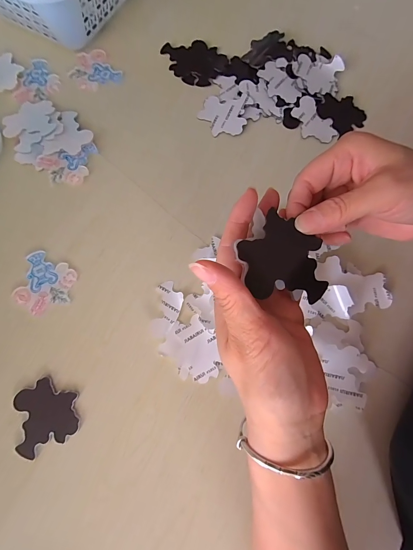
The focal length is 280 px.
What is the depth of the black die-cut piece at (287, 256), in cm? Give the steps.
Endpoints: (270, 208), (270, 295)
Physical size: about 5.7 cm
Apparent size = 295 - 208 = 87 px
Depth = focal length * physical size / apparent size = 280 * 5.7 / 87 = 18.3 cm
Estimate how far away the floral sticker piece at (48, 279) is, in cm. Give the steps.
Endpoints: (44, 251), (22, 306)
Physical size: about 6.3 cm
Apparent size = sqrt((44 - 22)^2 + (306 - 251)^2) = 59 px
Depth = focal length * physical size / apparent size = 280 * 6.3 / 59 = 29.9 cm
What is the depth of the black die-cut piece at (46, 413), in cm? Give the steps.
Endpoints: (34, 385), (34, 458)
Physical size: about 7.1 cm
Apparent size = 458 - 385 = 73 px
Depth = focal length * physical size / apparent size = 280 * 7.1 / 73 = 27.2 cm
